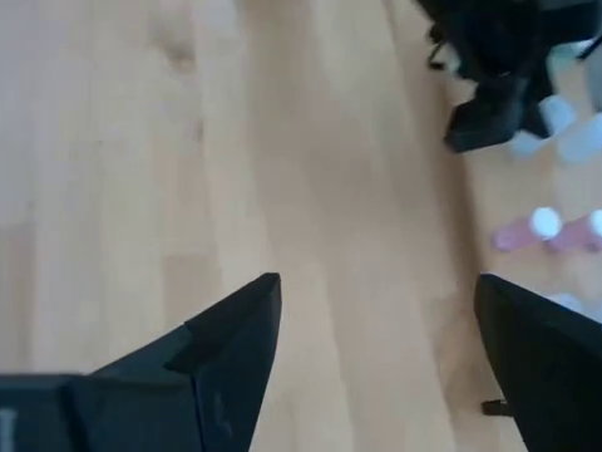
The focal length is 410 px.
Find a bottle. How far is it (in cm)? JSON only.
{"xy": [533, 230], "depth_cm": 34.6}
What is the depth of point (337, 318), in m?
0.379
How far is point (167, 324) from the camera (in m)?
0.337
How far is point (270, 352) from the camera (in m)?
0.099
